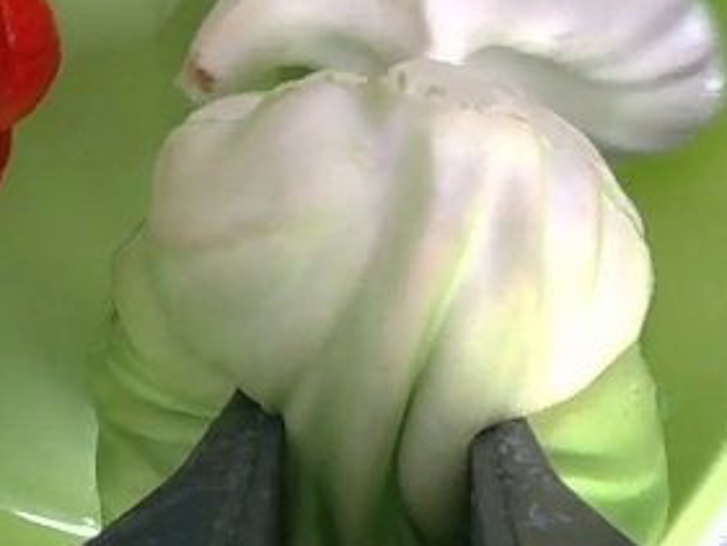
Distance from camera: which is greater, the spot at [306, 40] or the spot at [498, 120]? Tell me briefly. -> The spot at [306, 40] is farther.
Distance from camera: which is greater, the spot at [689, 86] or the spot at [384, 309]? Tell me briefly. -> The spot at [689, 86] is farther.
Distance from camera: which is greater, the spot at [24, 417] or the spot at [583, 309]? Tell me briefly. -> The spot at [24, 417] is farther.
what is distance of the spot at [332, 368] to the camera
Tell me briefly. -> 5.1 inches or so.
